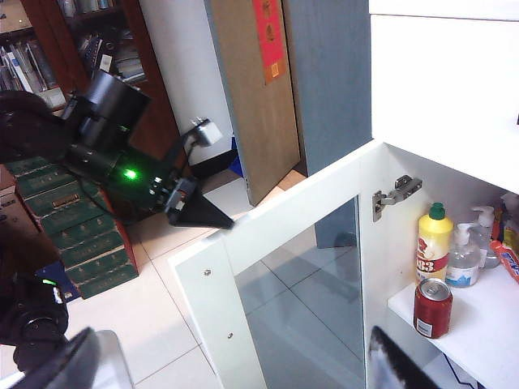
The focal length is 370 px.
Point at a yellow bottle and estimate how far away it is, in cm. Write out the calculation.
Pixel: (435, 226)
Edge pixels: (418, 241), (449, 243)
Apparent span = sqrt((449 - 418)^2 + (243 - 241)^2) = 31 px
True span ≈ 6.0 cm
Distance from the camera = focal length * true span / apparent span = 370 * 6.0 / 31 = 71.6 cm
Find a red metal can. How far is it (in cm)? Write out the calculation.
Pixel: (433, 296)
Edge pixels: (430, 338), (435, 278)
Apparent span = sqrt((435 - 430)^2 + (338 - 278)^2) = 60 px
True span ≈ 12.1 cm
Distance from the camera = focal length * true span / apparent span = 370 * 12.1 / 60 = 74.6 cm
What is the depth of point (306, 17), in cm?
116.4
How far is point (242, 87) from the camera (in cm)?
179.1
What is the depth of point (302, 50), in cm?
124.1
